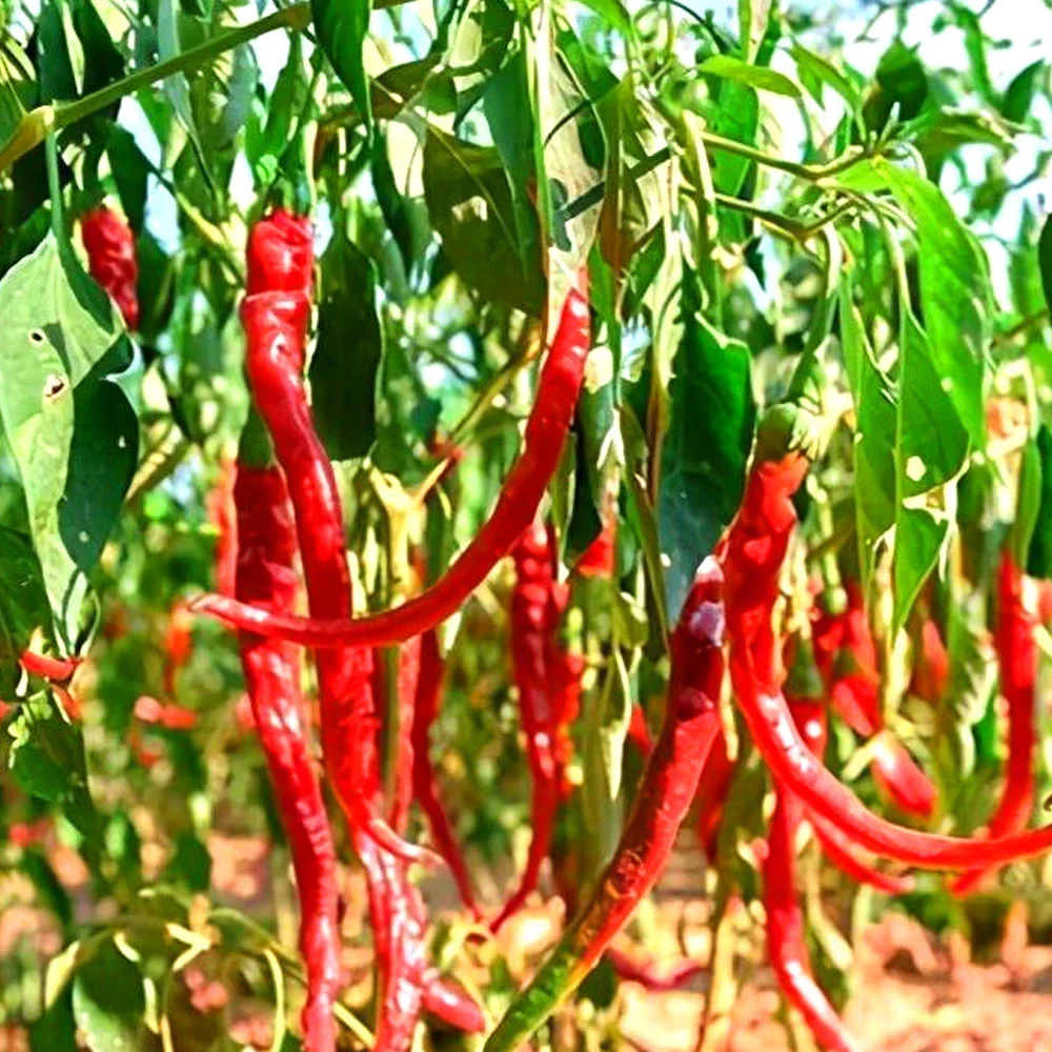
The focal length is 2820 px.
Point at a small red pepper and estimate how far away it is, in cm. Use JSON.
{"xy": [113, 259], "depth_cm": 92.6}
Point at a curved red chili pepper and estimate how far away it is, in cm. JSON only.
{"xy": [315, 510], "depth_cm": 83.2}
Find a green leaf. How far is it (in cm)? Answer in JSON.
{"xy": [702, 444], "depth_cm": 73.8}
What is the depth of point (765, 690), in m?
0.82
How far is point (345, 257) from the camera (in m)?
0.84
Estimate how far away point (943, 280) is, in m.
0.74
